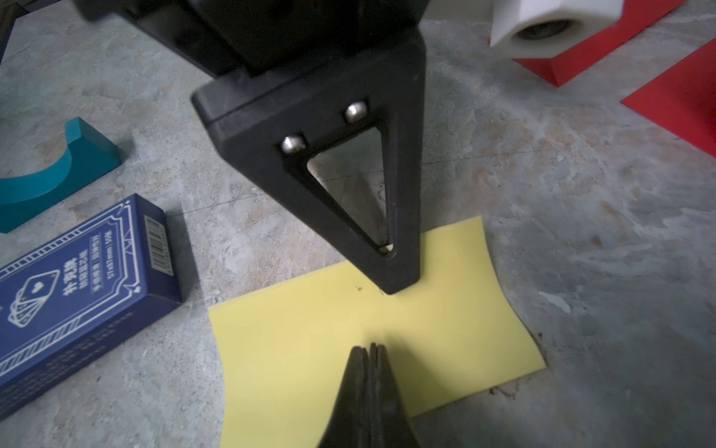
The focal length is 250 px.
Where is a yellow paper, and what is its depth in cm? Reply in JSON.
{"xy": [453, 335], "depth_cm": 9.6}
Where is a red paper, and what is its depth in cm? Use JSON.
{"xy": [657, 103], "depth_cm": 13.2}
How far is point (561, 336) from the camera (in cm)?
9.2
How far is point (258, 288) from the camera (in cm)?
11.9
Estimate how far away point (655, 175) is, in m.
0.115
